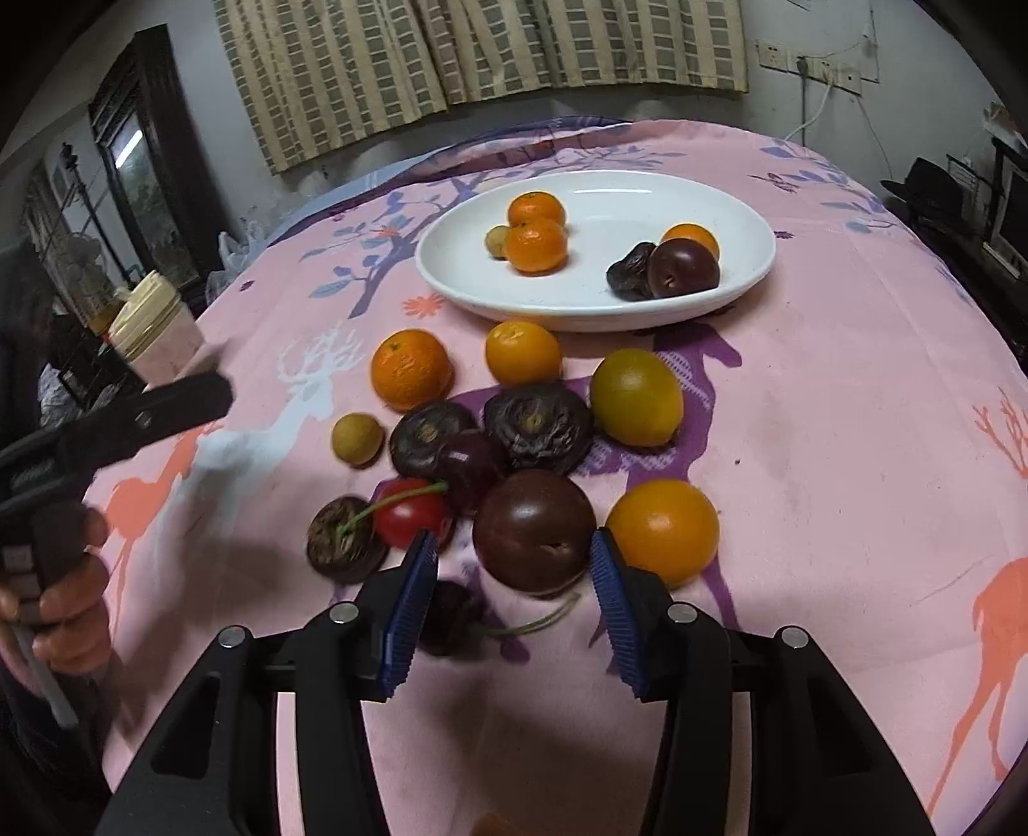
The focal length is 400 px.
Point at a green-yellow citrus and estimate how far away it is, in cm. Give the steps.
Pixel: (635, 397)
Edge pixels: (636, 348), (636, 449)
Apparent size = 449 - 348 = 101 px
True size ≈ 4.0 cm
Distance from the camera = focal length · true size / apparent size = 400 · 4.0 / 101 = 15.8 cm
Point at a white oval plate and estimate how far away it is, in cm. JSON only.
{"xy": [738, 256], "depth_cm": 22.4}
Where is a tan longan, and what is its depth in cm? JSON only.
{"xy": [357, 439], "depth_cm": 17.9}
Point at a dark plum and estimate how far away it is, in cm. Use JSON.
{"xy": [532, 528], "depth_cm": 11.7}
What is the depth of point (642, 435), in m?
0.15
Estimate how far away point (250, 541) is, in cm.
17.3
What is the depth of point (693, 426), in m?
0.16
